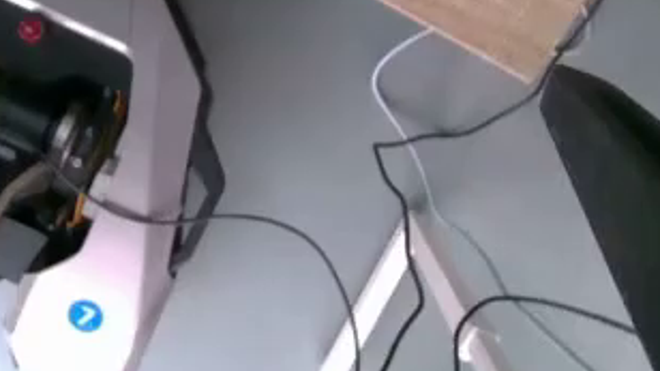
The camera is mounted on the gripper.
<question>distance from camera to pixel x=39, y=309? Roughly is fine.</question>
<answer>Around 86 centimetres.</answer>
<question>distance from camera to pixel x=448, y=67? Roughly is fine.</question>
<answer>Around 112 centimetres.</answer>
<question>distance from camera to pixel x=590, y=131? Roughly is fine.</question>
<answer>Around 12 centimetres.</answer>
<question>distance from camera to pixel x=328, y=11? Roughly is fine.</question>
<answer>Around 106 centimetres.</answer>
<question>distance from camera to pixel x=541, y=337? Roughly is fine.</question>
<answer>Around 128 centimetres.</answer>
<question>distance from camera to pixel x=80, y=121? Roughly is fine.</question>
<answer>Around 84 centimetres.</answer>
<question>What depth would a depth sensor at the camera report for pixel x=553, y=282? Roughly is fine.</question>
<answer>Around 125 centimetres.</answer>
